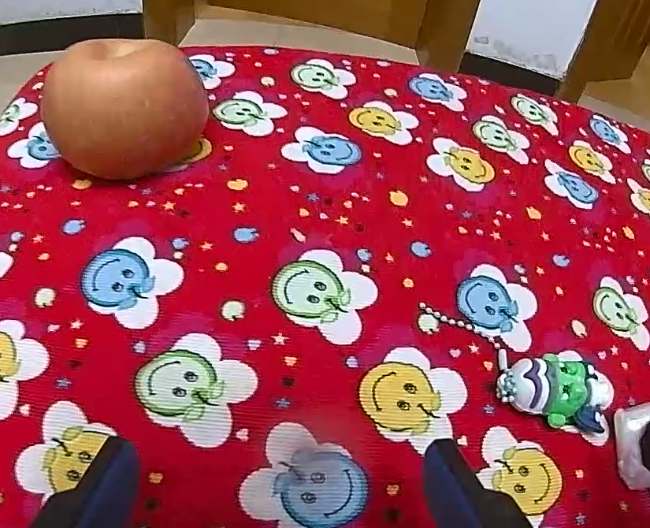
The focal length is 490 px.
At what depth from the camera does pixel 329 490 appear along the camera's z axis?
0.14 m

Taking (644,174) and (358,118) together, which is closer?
(358,118)

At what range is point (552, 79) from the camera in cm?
138.4

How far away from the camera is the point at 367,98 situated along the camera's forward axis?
0.28m

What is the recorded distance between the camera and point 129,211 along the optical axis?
0.634 ft

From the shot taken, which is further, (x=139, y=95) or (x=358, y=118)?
(x=358, y=118)

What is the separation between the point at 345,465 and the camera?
141 mm

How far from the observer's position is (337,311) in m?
0.18

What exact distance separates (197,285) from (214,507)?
0.08 m

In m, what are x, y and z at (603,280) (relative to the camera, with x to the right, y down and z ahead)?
(0.138, 0.004, 0.212)

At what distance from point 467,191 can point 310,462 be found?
15.5 centimetres

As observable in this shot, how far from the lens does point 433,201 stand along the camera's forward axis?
0.22 m

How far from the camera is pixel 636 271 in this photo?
222 mm

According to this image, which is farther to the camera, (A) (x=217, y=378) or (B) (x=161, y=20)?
(B) (x=161, y=20)

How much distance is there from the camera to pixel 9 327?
15.1 centimetres

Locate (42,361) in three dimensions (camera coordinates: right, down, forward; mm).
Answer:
(-98, 32, 145)

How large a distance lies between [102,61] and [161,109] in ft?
0.12

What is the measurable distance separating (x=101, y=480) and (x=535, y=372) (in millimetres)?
142

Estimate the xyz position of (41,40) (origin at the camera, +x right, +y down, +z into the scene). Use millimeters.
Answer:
(-928, -789, 1310)

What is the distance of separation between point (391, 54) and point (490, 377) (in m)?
1.52

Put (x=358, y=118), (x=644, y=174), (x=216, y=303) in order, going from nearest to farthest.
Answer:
(x=216, y=303) < (x=358, y=118) < (x=644, y=174)

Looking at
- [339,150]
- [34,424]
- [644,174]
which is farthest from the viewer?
[644,174]

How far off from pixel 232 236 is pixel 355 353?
0.226 ft
